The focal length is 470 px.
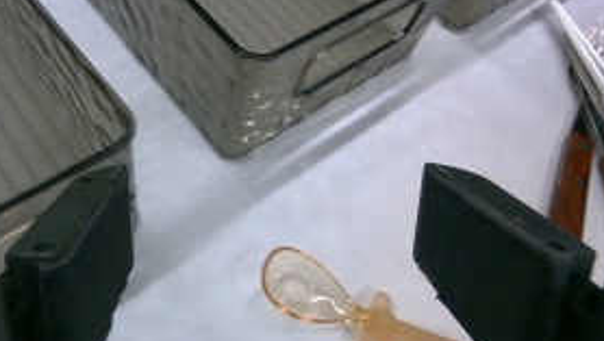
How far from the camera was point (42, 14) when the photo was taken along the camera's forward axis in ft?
0.53

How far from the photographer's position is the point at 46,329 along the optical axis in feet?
0.20

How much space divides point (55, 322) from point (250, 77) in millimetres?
132

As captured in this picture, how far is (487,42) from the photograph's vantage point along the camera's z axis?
1.082ft

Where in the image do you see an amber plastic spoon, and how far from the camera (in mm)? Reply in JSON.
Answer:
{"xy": [322, 296], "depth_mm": 213}

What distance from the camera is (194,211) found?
21.8cm

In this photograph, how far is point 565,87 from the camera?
0.32 metres

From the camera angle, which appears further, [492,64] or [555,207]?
[492,64]

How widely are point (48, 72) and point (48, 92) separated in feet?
0.10

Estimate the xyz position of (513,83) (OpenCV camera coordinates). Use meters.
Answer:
(0.131, -0.055, 0.314)

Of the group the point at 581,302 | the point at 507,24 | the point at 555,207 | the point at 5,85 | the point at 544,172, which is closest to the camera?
the point at 581,302

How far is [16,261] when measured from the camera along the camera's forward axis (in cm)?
6.3

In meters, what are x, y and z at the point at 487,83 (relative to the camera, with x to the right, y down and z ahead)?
(0.114, -0.054, 0.309)

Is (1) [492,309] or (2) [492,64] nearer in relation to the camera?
(1) [492,309]

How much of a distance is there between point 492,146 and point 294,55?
150 mm

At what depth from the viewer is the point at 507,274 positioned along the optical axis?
80mm

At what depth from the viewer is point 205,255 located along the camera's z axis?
20.9cm
